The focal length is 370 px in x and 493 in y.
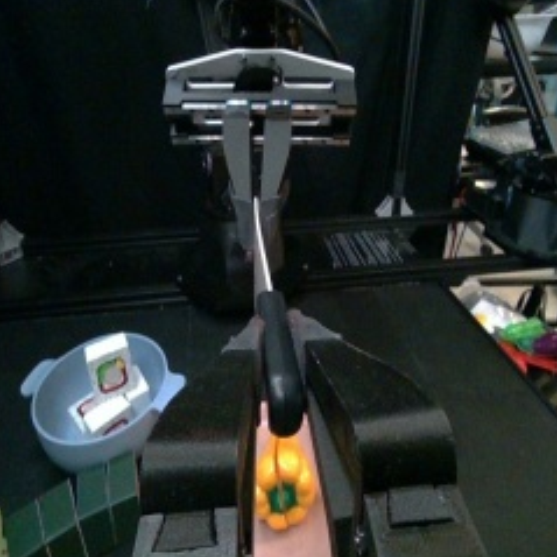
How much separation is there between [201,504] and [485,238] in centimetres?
69.2

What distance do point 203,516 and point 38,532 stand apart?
0.259 metres

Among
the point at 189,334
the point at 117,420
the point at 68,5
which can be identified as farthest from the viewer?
the point at 68,5

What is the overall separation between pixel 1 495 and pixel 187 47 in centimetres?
54.1

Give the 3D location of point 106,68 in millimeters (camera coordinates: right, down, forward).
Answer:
(-297, -272, 617)

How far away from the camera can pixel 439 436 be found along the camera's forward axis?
73 mm

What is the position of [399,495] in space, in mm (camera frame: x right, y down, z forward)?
(24, 32, 72)

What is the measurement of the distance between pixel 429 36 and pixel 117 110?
1.828 ft

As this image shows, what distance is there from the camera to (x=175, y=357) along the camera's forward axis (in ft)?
1.448

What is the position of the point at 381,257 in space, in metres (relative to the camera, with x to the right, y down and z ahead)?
(0.170, -0.026, 0.611)

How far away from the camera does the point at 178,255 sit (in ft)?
2.113

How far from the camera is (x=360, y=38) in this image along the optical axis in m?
0.631

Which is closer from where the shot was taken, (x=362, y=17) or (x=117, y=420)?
(x=117, y=420)

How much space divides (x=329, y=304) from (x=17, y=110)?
0.597 meters

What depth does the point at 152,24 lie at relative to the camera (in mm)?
602

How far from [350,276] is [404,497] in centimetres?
49.7

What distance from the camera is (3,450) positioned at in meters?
0.344

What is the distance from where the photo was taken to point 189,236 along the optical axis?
663 millimetres

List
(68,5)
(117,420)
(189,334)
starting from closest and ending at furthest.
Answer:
(117,420), (189,334), (68,5)

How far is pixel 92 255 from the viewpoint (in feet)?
2.087

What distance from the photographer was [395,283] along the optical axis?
1.866 ft

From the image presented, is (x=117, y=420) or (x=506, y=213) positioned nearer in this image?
(x=117, y=420)

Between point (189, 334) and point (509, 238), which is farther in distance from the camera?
point (509, 238)
